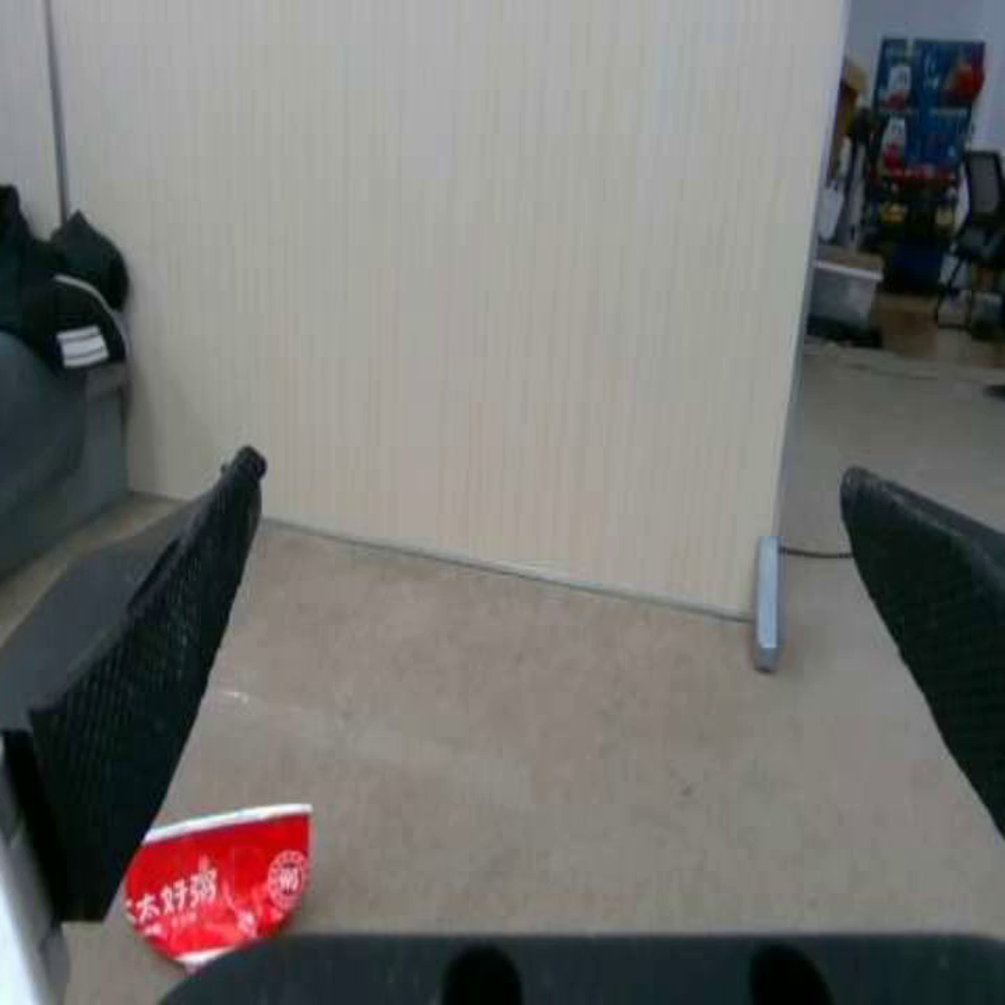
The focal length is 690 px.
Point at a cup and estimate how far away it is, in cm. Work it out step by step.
Position in the image: (217, 880)
Endpoints: (124, 904), (309, 865)
Size in the image = √((309 - 124)² + (904 - 865)²) = 189 px
Actual size ≈ 14.8 cm
Depth = focal length × actual size / size in the image = 690 × 14.8 / 189 = 54.0 cm
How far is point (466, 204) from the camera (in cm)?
107.3
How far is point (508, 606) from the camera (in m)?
1.08
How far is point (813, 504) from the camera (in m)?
1.54
